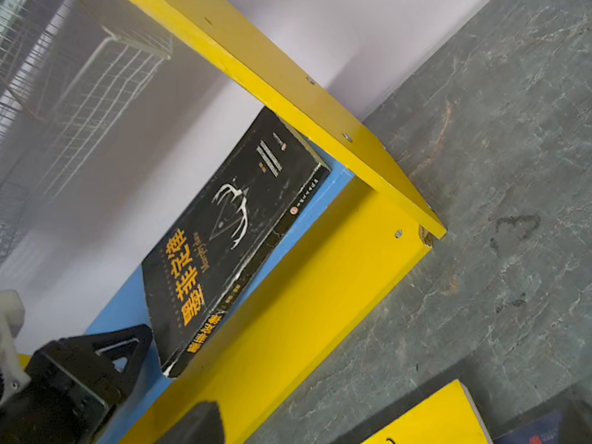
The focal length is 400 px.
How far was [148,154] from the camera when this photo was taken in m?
0.652

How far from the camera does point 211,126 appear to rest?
628mm

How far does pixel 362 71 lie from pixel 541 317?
41.6 cm

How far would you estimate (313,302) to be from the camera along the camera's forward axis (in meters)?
0.488

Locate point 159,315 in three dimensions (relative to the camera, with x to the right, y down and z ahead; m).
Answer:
(-0.122, 0.081, 0.425)

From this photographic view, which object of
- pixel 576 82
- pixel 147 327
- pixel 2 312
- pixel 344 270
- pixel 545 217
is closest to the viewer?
pixel 545 217

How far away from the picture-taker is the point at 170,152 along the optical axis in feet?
2.138

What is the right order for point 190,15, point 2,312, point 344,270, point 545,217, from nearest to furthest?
1. point 190,15
2. point 545,217
3. point 2,312
4. point 344,270

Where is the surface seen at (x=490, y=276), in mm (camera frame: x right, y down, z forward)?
(175, 46, 332)

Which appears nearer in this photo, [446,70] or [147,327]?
[147,327]

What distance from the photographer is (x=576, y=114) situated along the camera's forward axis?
318 millimetres

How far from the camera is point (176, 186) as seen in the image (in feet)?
2.277

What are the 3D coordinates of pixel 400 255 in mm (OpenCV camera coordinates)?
(112, 33, 409)

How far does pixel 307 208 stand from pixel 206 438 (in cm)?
24.1

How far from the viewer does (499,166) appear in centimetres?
36.5

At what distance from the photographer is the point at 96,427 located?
352 millimetres

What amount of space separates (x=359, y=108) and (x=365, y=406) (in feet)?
1.331

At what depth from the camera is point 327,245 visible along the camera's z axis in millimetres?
509

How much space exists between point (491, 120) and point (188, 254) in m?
0.339

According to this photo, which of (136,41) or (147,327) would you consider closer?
(136,41)

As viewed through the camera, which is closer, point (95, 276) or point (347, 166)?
point (347, 166)

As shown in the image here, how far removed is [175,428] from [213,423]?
0.033 ft

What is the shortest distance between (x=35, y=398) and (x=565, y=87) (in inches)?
19.78
